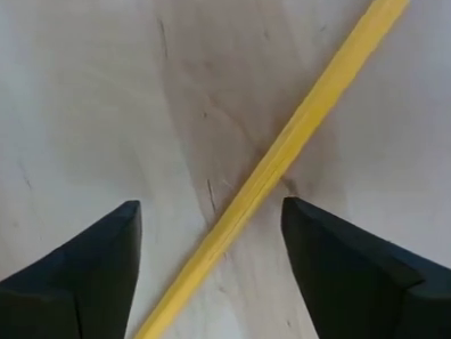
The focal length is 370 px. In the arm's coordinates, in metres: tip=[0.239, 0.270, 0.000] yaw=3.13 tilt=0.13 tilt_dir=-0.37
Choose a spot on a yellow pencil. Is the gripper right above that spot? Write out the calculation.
Yellow pencil: at (390, 5)
Spot straight below the gripper: (211, 205)
Error right in the image ≈ 0.043 m
Error up in the image ≈ 0.059 m
Image right, in the arm's axes = (cos(yaw), sin(yaw)) = (cos(3.13), sin(3.13)) = (-1.000, 0.012)
Image up, in the arm's axes = (-sin(yaw), cos(yaw)) = (-0.012, -1.000)
Move = error right × image right + error up × image up = 0.043 × (-1.000, 0.012) + 0.059 × (-0.012, -1.000) = (-0.044, -0.058) m
Target = tip + move = (0.239, 0.270) + (-0.044, -0.058) = (0.195, 0.212) m
Distance to move = √((-0.044)² + (-0.058)²) = 0.073 m
Lined up (within 0.02 m)? 0.073 ≥ 0.02, so no
